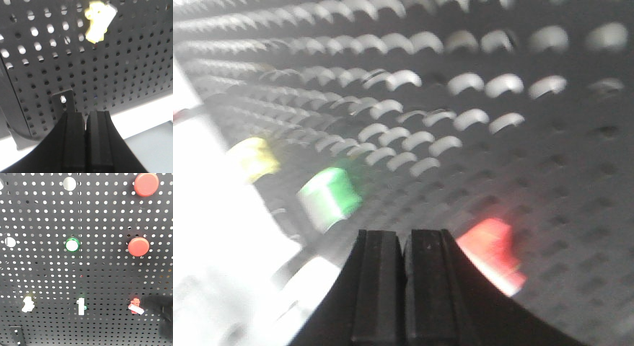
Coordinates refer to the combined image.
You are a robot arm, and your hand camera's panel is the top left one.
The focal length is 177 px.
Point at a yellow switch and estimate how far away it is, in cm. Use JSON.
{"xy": [98, 21], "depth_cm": 17.8}
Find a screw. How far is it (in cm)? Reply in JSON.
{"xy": [63, 99], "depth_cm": 22.9}
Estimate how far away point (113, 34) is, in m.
0.208
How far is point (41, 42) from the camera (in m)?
0.183
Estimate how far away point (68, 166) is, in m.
0.066
